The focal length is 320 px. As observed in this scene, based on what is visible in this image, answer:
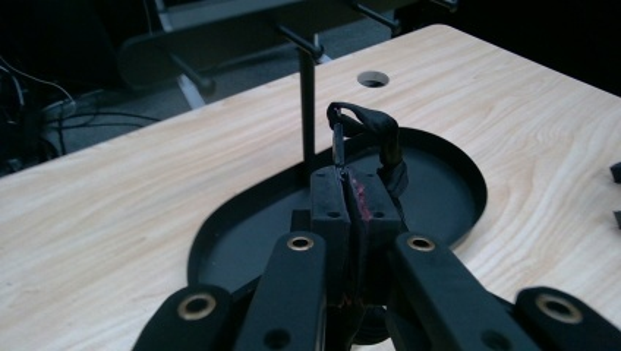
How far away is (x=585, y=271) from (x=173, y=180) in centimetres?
41.1

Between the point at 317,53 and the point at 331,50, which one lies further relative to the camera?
the point at 331,50

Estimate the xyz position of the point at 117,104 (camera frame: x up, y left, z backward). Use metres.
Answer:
(0.354, 0.954, -1.562)

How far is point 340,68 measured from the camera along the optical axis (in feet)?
1.70

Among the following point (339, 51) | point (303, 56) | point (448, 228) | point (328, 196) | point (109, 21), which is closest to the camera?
point (328, 196)

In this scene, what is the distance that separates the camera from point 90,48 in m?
1.29

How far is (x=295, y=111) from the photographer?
17.36 inches

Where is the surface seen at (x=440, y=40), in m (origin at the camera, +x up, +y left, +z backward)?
(0.248, -0.236, -0.576)

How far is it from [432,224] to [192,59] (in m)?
0.26

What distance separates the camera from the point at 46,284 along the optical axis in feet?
0.91

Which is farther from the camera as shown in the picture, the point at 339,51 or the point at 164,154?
the point at 339,51

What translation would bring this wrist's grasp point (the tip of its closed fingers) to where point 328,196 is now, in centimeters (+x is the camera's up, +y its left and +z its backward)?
(0.2, 0.5, 2.4)

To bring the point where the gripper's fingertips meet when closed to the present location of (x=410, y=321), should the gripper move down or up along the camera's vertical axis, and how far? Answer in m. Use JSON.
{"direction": "down", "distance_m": 0.023}

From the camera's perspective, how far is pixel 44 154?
1316 millimetres

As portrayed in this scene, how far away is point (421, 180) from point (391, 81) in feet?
0.68

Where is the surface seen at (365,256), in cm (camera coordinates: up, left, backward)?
(-2.0, -1.4, -8.0)

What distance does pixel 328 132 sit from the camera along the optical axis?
0.41 metres

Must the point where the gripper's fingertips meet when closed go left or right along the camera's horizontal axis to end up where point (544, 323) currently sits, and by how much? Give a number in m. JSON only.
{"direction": "right", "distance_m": 0.029}

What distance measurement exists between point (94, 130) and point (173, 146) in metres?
1.32

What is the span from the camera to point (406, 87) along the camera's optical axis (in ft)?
1.57

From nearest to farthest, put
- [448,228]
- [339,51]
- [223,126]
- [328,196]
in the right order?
[328,196] → [448,228] → [223,126] → [339,51]

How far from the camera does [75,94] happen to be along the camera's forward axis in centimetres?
158.4

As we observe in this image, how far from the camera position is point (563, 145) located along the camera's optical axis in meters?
0.38

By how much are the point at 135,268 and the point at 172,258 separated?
3.3cm

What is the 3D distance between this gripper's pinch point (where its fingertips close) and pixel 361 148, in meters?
0.27

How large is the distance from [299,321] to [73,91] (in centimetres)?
197.8

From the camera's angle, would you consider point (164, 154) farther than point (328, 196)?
Yes
